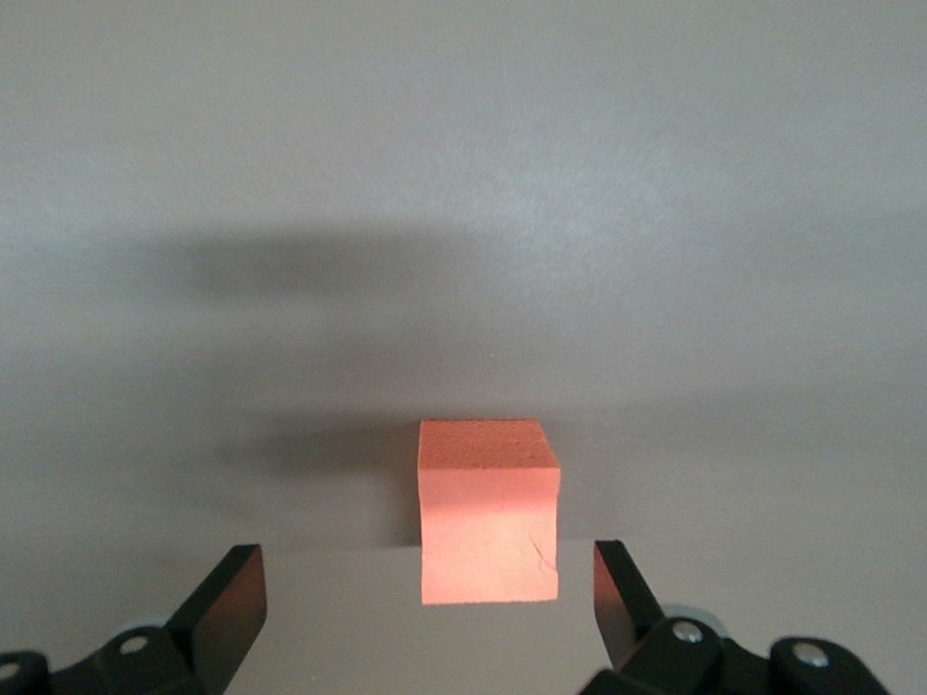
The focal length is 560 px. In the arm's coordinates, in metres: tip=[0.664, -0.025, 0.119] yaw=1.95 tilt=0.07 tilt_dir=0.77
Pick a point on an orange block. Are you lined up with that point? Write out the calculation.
Orange block: pixel (487, 471)
Spot straight below the gripper: (435, 458)
Offset right in the picture ≈ 0.021 m
Offset up in the picture ≈ -0.003 m
Picture right, in the arm's axes = (cos(yaw), sin(yaw)) = (cos(1.95), sin(1.95)) = (-0.370, 0.929)
Picture up, in the arm's axes = (-sin(yaw), cos(yaw)) = (-0.929, -0.370)
Move = offset right * picture right + offset up * picture up = 0.021 * (-0.370, 0.929) + (-0.003) * (-0.929, -0.370) = (-0.005, 0.021) m
Goal = tip + move = (0.664, -0.025) + (-0.005, 0.021) = (0.659, -0.004) m
Distance to move = sqrt((-0.005)^2 + 0.021^2) = 0.022 m
Lined up (within 0.02 m)? 0.022 >= 0.02, so no
